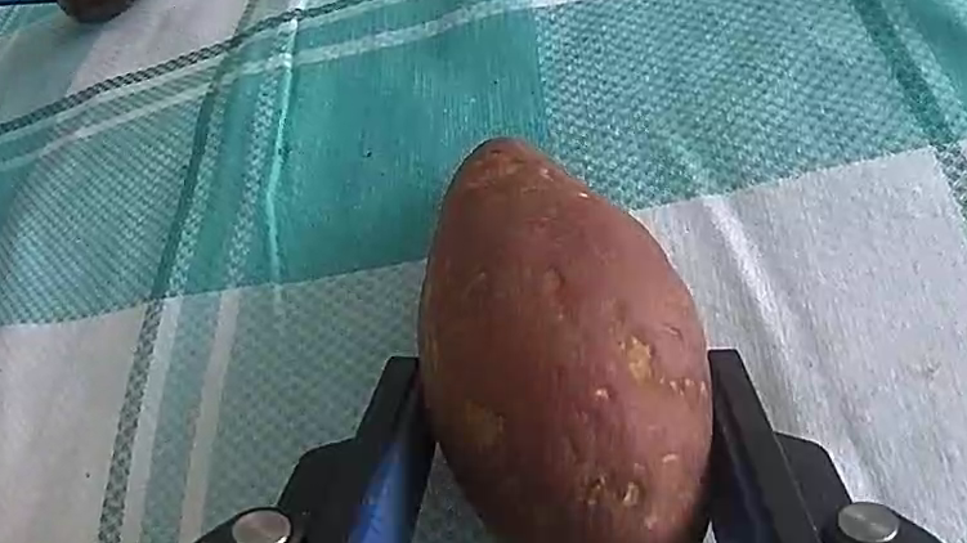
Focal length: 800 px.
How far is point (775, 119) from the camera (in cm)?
15.8
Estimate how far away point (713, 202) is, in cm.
14.8
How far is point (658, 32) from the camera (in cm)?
18.4
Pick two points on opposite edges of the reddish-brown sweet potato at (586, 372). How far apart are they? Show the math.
Actual size ≈ 3.7 cm
Edges: (421, 372), (707, 372)
Apparent size = 707 − 421 = 286 px
